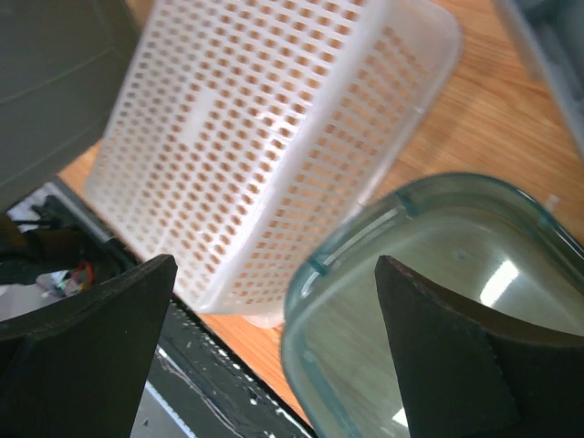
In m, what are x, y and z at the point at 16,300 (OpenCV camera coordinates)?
(-0.468, 0.144, 0.603)

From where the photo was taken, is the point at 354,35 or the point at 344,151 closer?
the point at 354,35

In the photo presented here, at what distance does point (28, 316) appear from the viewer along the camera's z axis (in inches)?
3.29

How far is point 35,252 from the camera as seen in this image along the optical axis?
17.15 inches

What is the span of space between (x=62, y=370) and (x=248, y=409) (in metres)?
0.369

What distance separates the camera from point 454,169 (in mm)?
293

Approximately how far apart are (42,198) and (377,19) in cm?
56.1

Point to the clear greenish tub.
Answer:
[443,248]

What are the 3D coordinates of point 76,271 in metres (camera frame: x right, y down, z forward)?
(-0.310, 0.079, 0.512)

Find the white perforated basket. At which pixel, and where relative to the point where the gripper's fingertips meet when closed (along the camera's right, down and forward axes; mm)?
(264,137), offset (-12, -78, 113)

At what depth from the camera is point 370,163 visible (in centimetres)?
30.0

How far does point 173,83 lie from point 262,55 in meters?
0.085

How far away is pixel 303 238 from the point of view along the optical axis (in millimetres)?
307

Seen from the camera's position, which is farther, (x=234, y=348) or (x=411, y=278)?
(x=234, y=348)

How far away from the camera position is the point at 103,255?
1.613 ft

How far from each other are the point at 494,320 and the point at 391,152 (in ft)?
0.820

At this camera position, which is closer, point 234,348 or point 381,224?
point 381,224

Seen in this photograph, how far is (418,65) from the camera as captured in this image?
0.263 metres

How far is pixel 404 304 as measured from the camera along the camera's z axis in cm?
11.5
